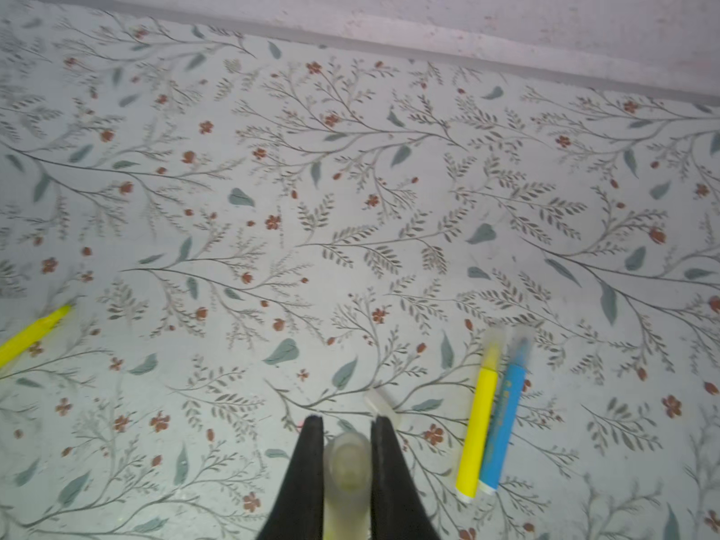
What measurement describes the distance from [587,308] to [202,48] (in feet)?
1.726

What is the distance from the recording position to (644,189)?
13.07 inches

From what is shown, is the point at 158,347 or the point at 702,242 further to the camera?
the point at 702,242

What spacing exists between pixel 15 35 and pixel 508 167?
2.162 feet

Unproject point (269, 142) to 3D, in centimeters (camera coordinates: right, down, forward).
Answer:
(-10.6, -13.8, 34.4)

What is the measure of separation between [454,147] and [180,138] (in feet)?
1.046

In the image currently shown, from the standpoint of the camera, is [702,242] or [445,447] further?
[702,242]

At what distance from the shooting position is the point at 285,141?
345mm

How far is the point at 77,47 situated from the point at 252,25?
0.232 metres

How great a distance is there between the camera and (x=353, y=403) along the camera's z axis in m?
0.276

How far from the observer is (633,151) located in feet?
1.130

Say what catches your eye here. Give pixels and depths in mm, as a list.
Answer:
- yellow pen (477, 421): 262 mm
- loose cap (379, 402): 269 mm
- whitish translucent pen cap (347, 460): 74 mm

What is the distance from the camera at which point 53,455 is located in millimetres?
260

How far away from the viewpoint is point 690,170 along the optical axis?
0.338m

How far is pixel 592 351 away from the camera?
0.289 meters

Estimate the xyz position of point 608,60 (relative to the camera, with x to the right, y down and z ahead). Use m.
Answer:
(0.307, -0.242, 0.383)

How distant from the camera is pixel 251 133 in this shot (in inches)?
13.66

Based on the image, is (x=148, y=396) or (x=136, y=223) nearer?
(x=148, y=396)
